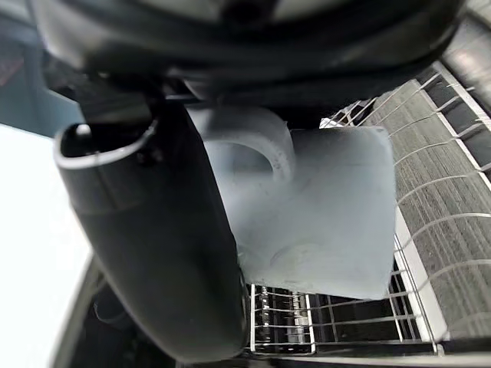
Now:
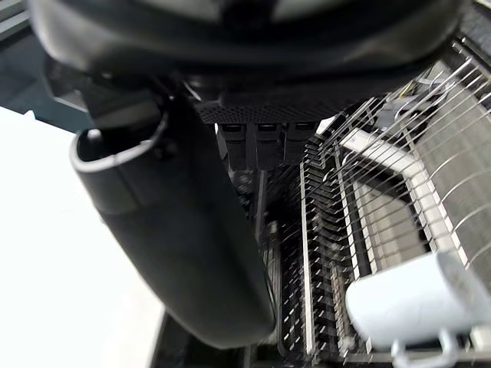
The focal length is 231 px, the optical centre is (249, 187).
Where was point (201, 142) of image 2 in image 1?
on the gripper
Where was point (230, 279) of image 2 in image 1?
on the gripper
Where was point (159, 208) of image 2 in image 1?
on the gripper
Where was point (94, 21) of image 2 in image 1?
on the gripper
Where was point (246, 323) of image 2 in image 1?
on the gripper
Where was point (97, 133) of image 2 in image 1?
on the gripper
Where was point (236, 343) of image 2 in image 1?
on the gripper
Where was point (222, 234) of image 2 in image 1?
on the gripper
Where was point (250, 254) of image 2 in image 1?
on the gripper
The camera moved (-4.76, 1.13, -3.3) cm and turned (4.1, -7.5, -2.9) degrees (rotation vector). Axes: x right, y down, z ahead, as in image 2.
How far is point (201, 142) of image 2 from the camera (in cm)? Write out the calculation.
In image 1: it moves with the camera, so can't triangulate
Estimated depth ~ 5.9 cm
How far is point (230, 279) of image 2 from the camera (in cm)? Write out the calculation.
In image 1: it moves with the camera, so can't triangulate
Estimated depth ~ 7.2 cm
